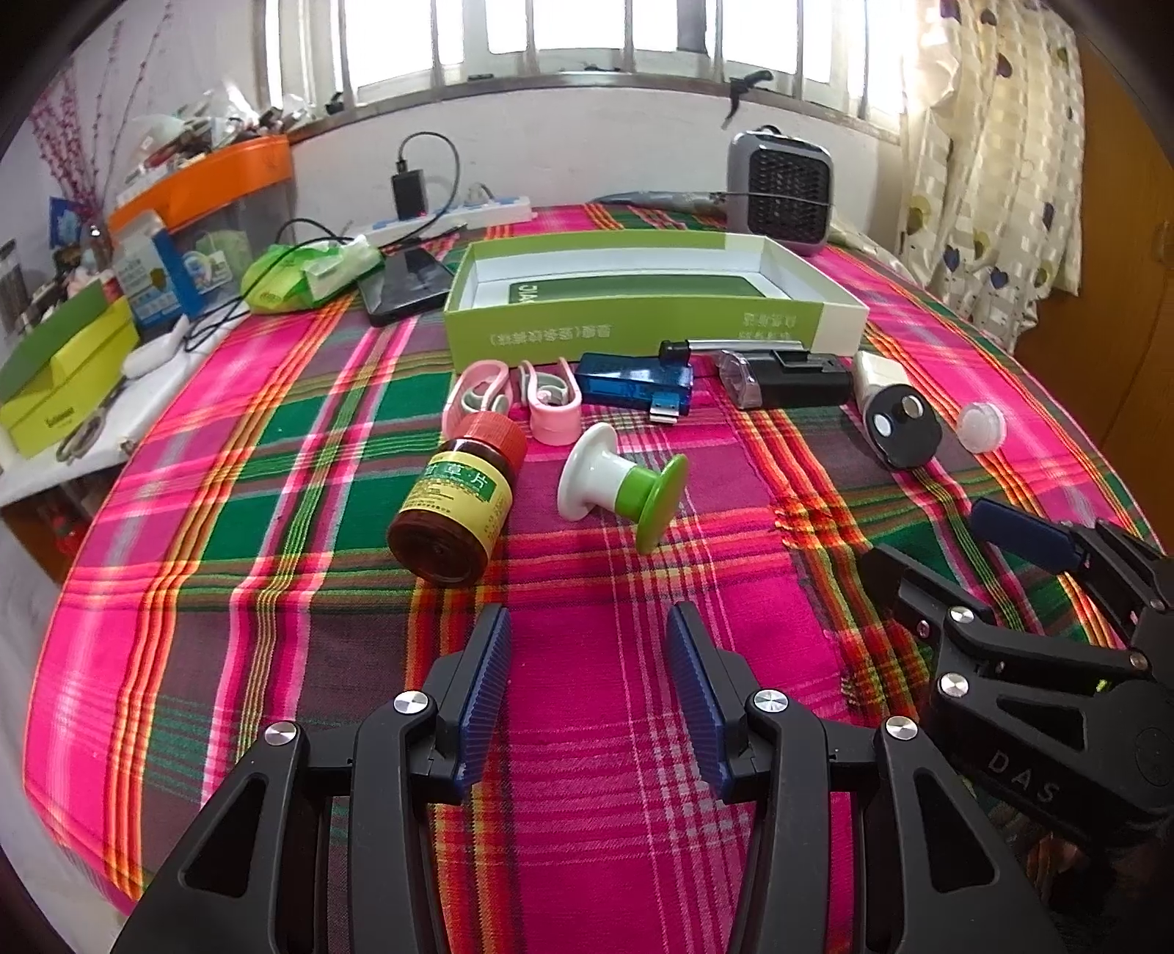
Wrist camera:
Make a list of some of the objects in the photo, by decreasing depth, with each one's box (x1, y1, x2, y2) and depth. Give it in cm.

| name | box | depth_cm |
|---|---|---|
| white power strip | [351, 197, 534, 248] | 46.8 |
| black smartphone | [359, 247, 452, 327] | 31.5 |
| green cardboard box | [445, 230, 867, 371] | 28.5 |
| pink clip | [441, 360, 514, 441] | 19.6 |
| pink clip | [519, 358, 582, 446] | 18.7 |
| brown medicine bottle | [387, 411, 526, 586] | 11.9 |

